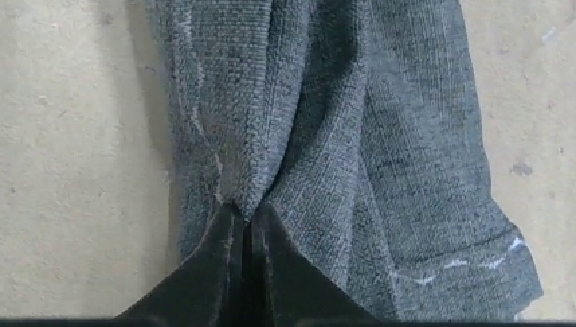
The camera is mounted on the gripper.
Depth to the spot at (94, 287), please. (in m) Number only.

0.169

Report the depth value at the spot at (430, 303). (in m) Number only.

0.183

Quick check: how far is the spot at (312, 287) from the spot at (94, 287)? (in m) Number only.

0.100

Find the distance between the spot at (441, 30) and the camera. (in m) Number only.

0.187

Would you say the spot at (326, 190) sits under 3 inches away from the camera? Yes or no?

No.

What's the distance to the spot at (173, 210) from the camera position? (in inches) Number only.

6.9

